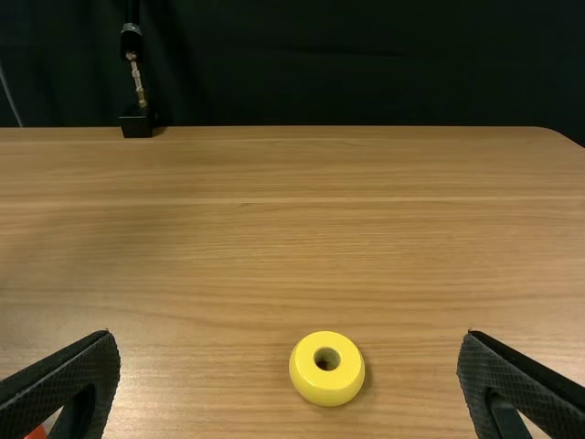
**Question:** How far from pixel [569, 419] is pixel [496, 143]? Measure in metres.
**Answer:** 0.59 metres

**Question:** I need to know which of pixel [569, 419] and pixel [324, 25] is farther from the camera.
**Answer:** Pixel [324, 25]

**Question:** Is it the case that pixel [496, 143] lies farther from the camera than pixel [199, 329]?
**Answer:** Yes

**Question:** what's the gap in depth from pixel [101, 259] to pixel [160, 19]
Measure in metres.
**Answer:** 0.29 metres

